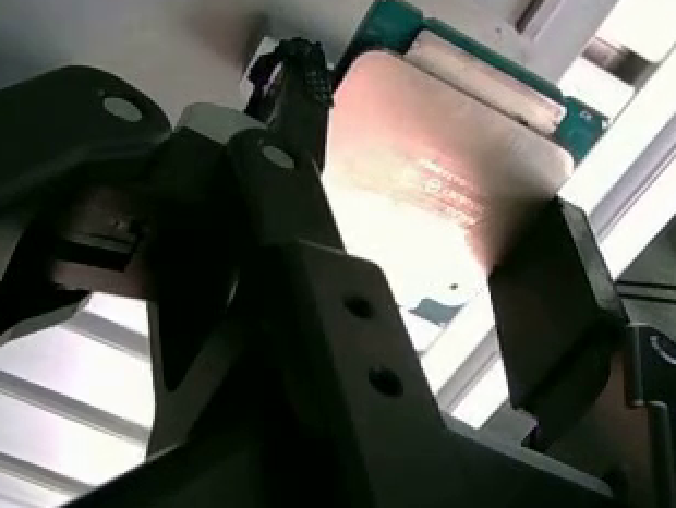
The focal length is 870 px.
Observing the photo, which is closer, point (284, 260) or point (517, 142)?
point (284, 260)

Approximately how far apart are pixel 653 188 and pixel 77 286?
0.627 feet

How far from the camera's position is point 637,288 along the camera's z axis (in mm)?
1259

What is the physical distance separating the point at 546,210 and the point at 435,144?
24mm

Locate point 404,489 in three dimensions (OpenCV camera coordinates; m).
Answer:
(0.006, 0.019, 0.072)

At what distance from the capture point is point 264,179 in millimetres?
111

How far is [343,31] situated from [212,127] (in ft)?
0.346

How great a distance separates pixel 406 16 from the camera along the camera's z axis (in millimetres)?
137

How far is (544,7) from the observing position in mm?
203

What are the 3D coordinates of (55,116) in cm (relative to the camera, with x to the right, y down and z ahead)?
(-3.4, -1.7, 10.4)

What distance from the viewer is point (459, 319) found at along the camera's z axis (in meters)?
0.283

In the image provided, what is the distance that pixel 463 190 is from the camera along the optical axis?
5.95 inches

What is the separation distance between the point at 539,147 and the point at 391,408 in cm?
7.9

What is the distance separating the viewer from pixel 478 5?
0.682ft

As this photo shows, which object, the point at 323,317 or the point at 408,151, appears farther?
the point at 408,151

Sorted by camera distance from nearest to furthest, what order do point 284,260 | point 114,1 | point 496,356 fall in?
point 284,260
point 114,1
point 496,356

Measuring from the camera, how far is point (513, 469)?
9.0 centimetres

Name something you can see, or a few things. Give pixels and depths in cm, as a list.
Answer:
- cpu (424, 173): 14.9 cm
